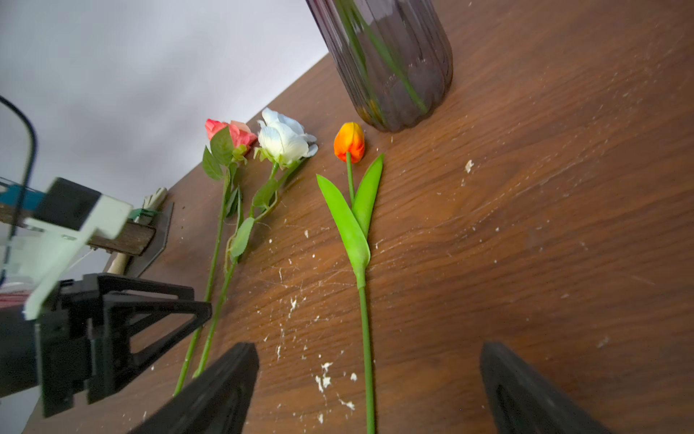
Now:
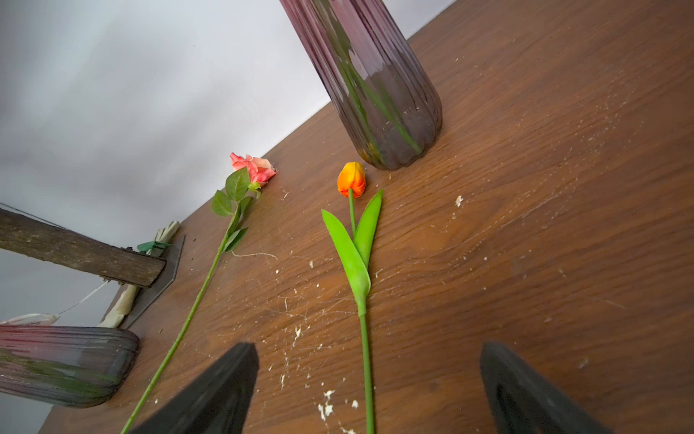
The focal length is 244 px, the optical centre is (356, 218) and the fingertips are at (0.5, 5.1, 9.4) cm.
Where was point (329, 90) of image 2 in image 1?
[327, 39]
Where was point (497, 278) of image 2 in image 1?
[509, 251]
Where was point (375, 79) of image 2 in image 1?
[381, 24]
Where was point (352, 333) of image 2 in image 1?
[350, 306]
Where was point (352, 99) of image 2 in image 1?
[354, 49]
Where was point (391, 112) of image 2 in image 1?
[396, 65]
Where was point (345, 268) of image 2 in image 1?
[343, 238]
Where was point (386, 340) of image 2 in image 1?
[387, 314]
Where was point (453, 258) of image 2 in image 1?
[461, 229]
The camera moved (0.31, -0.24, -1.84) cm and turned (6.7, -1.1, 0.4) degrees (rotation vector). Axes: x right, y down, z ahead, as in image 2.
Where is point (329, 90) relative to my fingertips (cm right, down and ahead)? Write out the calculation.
Same point in image 1: (327, 39)
Lens distortion: small, but non-square pixels can throw off triangulation
Estimated depth ≈ 23.0 cm
Right of the camera ≈ -2.6 cm
Down from the camera ≈ -11.3 cm
From the fingertips = (right, down, depth) - fingertips = (-2.6, -11.3, 23.0) - (0.5, 5.1, 9.4) = (-3.1, -16.4, 13.6) cm
Between the fingers? no
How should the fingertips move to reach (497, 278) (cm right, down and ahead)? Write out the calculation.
Same point in image 1: (509, 251)
Lens distortion: small
Corrected for the turn = (509, 251) rotated by (-6.7, 1.1, -0.4) degrees = (520, 280)
Shift in x = 520 - 497 = 23 px
Pixels from centre = 520 - 356 = 164 px
Depth = (focal length * move right - pixels from centre * move ahead) / shift = (244 * 0.31 - 164 * (-1.84)) / 23 = (75.64 - (-301.76)) / 23 = 377.4 / 23 = 16.4 cm
Right of the camera ≈ 9.4 cm
Down from the camera ≈ 3.8 cm
From the fingertips = (right, down, depth) - fingertips = (9.4, 3.8, 16.4) - (0.5, 5.1, 9.4) = (8.9, -1.3, 7.0) cm
Between the fingers? no
